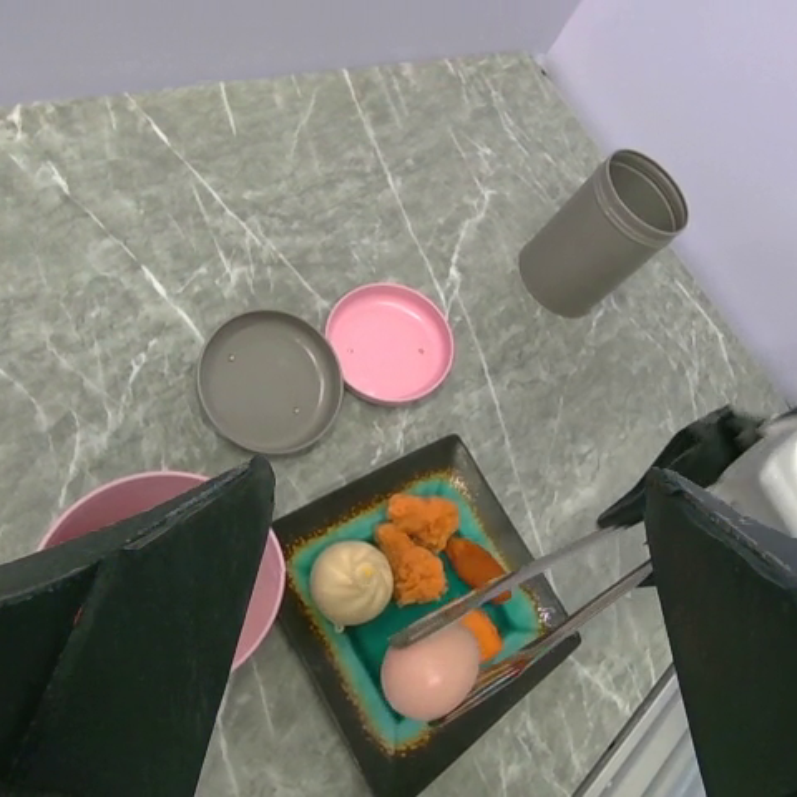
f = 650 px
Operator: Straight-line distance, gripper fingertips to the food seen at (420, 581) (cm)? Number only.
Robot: 34.5
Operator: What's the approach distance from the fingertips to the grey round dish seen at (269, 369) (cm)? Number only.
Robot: 26.2
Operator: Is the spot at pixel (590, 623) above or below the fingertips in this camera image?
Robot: below
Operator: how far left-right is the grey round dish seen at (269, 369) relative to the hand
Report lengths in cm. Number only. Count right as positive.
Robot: -16.5
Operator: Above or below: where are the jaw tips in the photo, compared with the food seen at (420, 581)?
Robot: above
